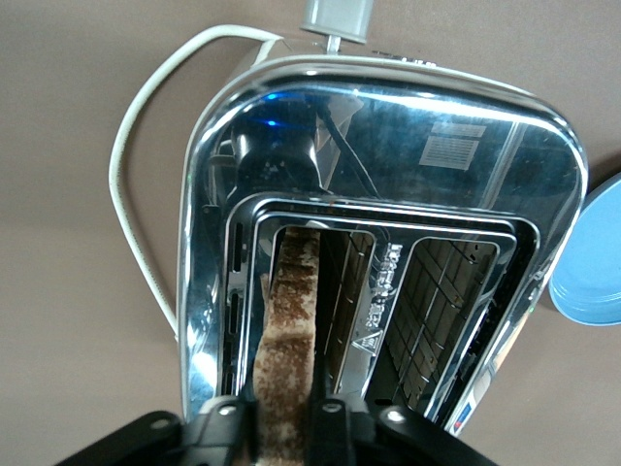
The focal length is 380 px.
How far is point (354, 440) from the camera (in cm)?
10.0
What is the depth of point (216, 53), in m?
0.262
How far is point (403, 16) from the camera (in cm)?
26.5
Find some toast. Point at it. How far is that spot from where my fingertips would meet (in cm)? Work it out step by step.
Where the fingertips would meet: pixel (290, 379), depth ≈ 16.4 cm
Toast: pixel (290, 334), depth ≈ 13.6 cm
Forward = object depth - fingertip depth = 13.6 - 16.4 = -2.8 cm
Right of the fingertips ≈ 0.2 cm
Down from the fingertips ≈ -2.7 cm
Distance = √(forward² + right² + down²) = √((-2.8)² + 0.2² + (-2.7)²) = 3.9 cm
